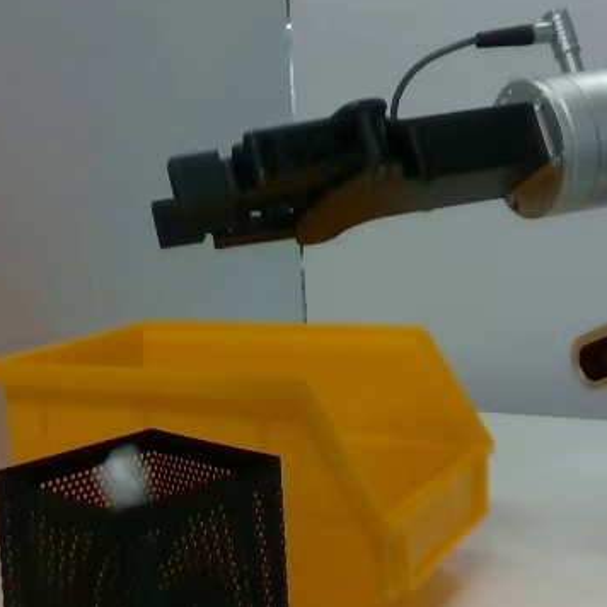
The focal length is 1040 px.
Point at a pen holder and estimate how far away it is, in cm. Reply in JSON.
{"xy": [156, 597], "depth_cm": 31.9}
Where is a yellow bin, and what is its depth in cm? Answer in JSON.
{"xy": [367, 418], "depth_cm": 56.0}
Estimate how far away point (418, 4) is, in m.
0.892
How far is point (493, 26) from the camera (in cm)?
87.7
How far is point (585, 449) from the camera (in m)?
0.730
